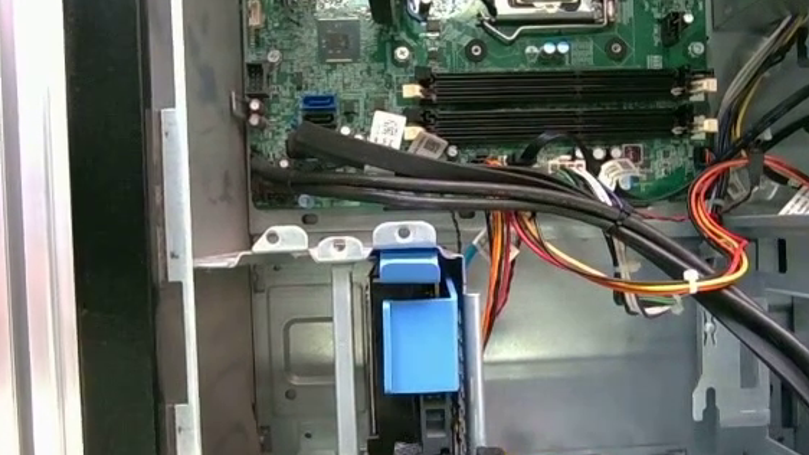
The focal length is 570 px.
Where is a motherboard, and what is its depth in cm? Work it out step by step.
Location: (457, 26)
Edge pixels: (245, 43), (706, 43)
Apparent span = 706 - 245 = 461 px
Actual span: about 24.6 cm
Distance from the camera = focal length * actual span / apparent span = 570 * 24.6 / 461 = 30.4 cm
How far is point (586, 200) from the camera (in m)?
0.242
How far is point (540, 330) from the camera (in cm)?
32.1
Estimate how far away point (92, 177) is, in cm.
13.9
